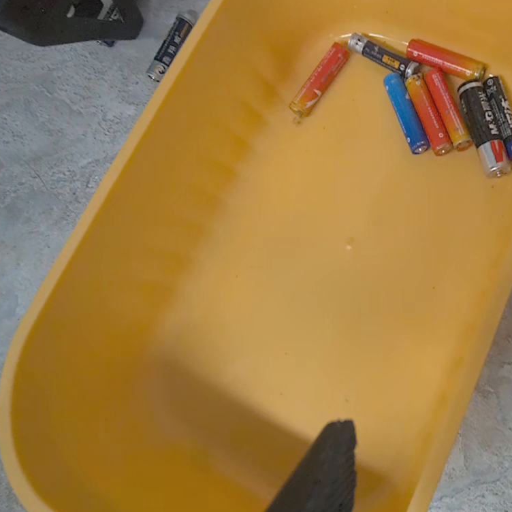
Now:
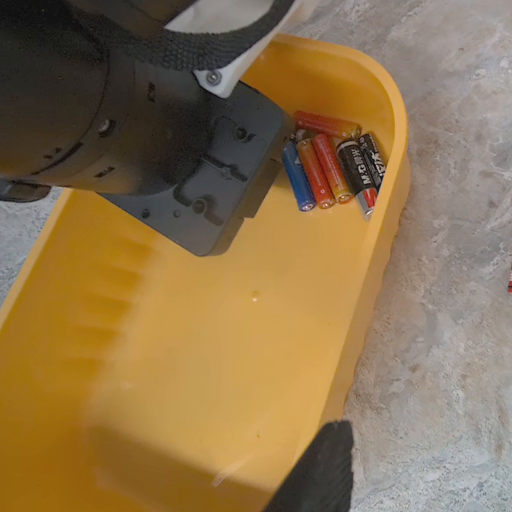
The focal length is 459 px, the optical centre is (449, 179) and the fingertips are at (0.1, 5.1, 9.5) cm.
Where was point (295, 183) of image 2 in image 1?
[405, 121]
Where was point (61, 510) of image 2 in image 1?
[128, 447]
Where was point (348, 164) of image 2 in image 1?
[474, 108]
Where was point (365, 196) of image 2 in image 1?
[493, 148]
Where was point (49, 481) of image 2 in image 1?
[115, 413]
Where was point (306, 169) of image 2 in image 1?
[417, 107]
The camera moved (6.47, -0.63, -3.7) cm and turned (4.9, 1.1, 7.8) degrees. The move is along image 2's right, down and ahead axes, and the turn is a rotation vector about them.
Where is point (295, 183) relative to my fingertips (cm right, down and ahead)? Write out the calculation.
In image 1: (405, 121)
Lens distortion: small
Without the rotation = (405, 121) rotated by (-4.9, -1.1, -7.8) degrees = (392, 167)
Parallax in x = 392 - 295 = 97 px
Pixels from centre = 392 - 449 = -57 px
Depth = (focal length * move right - pixels from centre * move ahead) / parallax = (459 * 6.47 - (-57) * (-3.7)) / 97 = (2969.73 - 210.9) / 97 = 2758.83 / 97 = 28.4 cm
Right of the camera = (x - centre x) * depth / focal length = (295 - 449) * 28.4 / 459 = -9.5 cm
Down from the camera = (y - centre y) * depth / focal length = (183 - 179) * 28.4 / 459 = 0.2 cm
Offset = (right, down, depth) - fingertips = (-9.5, 0.2, 28.4) - (0.1, 5.1, 9.5) = (-9.6, -4.9, 18.9) cm
Between the fingers? no
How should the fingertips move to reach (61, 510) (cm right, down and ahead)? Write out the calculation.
In image 1: (128, 447)
Lens distortion: small
Without the rotation = (128, 447) rotated by (-4.9, -1.1, -7.8) degrees = (140, 553)
Parallax in x = 140 - 61 = 79 px
Pixels from centre = 140 - 449 = -309 px
Depth = (focal length * move right - pixels from centre * move ahead) / parallax = (459 * 6.47 - (-309) * (-3.7)) / 79 = (2969.73 - 1143.3) / 79 = 1826.43 / 79 = 23.1 cm
Right of the camera ~ -19.6 cm
Down from the camera ~ 15.5 cm
Offset = (right, down, depth) - fingertips = (-19.6, 15.5, 23.1) - (0.1, 5.1, 9.5) = (-19.7, 10.4, 13.6) cm
Between the fingers? no
